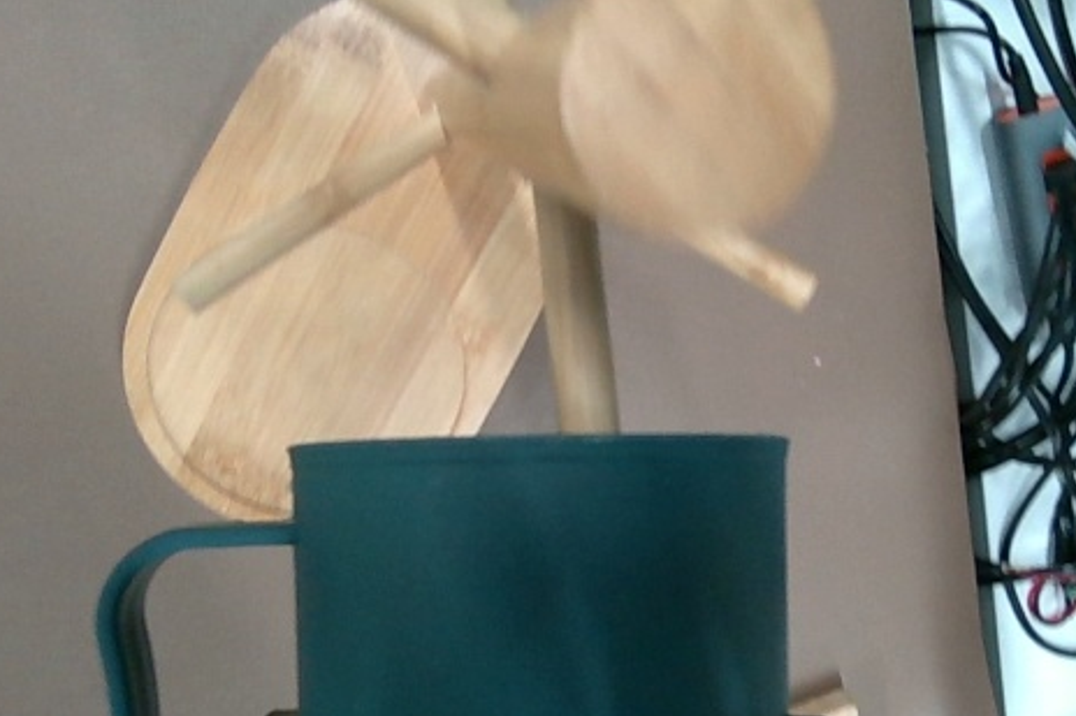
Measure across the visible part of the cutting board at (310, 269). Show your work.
Physical size ≈ 13.4 cm
Opposite edges: (184, 199), (504, 378)
Size in the image = √((504 − 184)² + (378 − 199)²) = 367 px
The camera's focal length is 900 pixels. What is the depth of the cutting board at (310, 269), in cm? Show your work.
Depth = focal length × physical size ÷ size in the image = 900 × 13.4 ÷ 367 = 32.9 cm
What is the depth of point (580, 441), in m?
0.107
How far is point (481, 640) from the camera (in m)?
0.108
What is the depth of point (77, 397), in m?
0.340
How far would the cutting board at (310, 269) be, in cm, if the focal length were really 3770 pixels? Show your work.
Depth = focal length × physical size ÷ size in the image = 3770 × 13.4 ÷ 367 = 137.7 cm
